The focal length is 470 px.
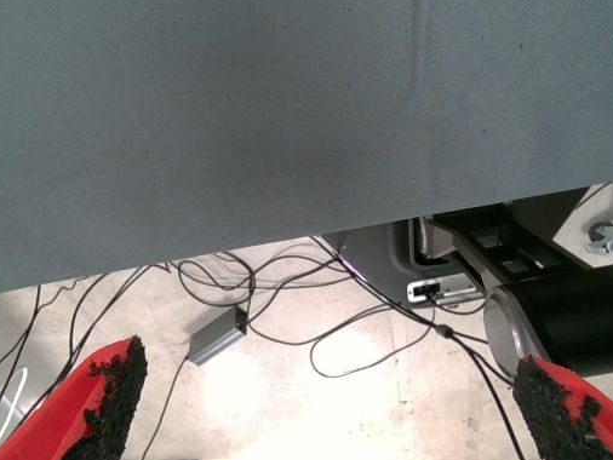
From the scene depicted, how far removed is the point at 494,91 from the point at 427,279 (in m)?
0.83

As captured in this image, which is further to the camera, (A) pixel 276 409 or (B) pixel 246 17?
(A) pixel 276 409

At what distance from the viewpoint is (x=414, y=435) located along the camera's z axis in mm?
1897

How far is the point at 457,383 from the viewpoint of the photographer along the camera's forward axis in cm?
173.1

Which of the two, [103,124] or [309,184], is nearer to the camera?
[103,124]

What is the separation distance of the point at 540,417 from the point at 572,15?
0.595ft

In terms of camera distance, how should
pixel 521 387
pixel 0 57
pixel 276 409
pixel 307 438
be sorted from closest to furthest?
pixel 521 387
pixel 0 57
pixel 276 409
pixel 307 438

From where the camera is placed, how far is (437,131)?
0.23 meters

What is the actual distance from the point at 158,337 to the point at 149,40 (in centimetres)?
143.8

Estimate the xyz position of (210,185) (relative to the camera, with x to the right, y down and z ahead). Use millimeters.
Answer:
(-47, -21, 227)

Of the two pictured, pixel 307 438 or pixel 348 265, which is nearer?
pixel 348 265

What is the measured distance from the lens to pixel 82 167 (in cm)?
21.5

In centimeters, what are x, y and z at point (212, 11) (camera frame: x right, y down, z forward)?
(-3.7, -8.6, 18.6)

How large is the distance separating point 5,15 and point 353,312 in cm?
139.4

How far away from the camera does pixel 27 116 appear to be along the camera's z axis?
200 mm

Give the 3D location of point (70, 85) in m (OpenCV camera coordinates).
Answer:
(-0.099, -0.061, 0.195)

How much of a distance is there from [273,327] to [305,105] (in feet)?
4.44

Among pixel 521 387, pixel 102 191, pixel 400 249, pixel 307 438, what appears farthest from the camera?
pixel 307 438

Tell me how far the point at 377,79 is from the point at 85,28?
12.1 cm

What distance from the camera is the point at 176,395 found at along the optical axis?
1.66 metres

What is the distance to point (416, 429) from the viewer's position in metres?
1.87

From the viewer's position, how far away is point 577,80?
21.9cm

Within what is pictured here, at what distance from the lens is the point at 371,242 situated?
37.39 inches
